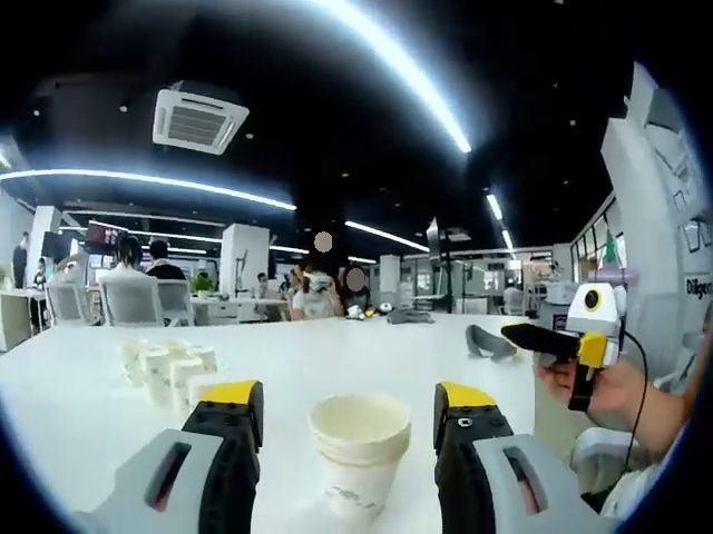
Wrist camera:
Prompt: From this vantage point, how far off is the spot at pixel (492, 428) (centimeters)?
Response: About 6 centimeters.

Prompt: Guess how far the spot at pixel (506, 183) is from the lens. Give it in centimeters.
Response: About 293 centimeters from the camera.

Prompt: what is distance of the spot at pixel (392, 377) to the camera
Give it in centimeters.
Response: 47 centimeters.

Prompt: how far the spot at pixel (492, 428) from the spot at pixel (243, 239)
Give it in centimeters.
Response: roughly 548 centimeters

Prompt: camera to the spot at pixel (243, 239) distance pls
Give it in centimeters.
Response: The depth is 484 centimeters.

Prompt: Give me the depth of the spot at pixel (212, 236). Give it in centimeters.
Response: I'd say 507 centimeters.

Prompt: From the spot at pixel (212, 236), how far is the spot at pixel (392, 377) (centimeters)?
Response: It's about 598 centimeters.

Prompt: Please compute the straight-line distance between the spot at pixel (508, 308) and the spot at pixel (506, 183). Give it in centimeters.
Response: Best guess: 245 centimeters.

